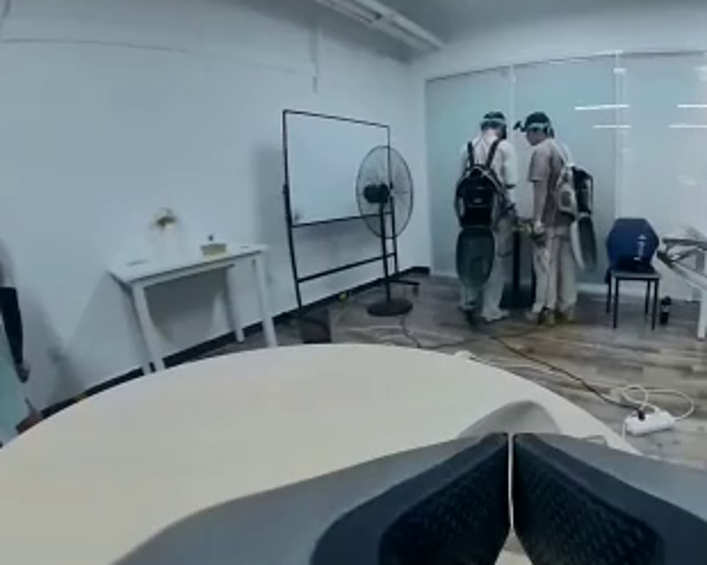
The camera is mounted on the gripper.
The small white side table at (x=190, y=265) lies at roughly 201 cm from the camera.
From where the picture was taken, the blue chair at (x=632, y=247) is about 200 cm away.
From the lens, the whiteboard at (x=336, y=167) is about 298 cm away.
Pixel (x=632, y=213) is at a depth of 233 cm.
The depth of the fan at (x=388, y=194) is 292 cm.
The depth of pixel (x=473, y=48) is 311 cm.
Pixel (x=491, y=55) appears at a camera distance of 298 cm.
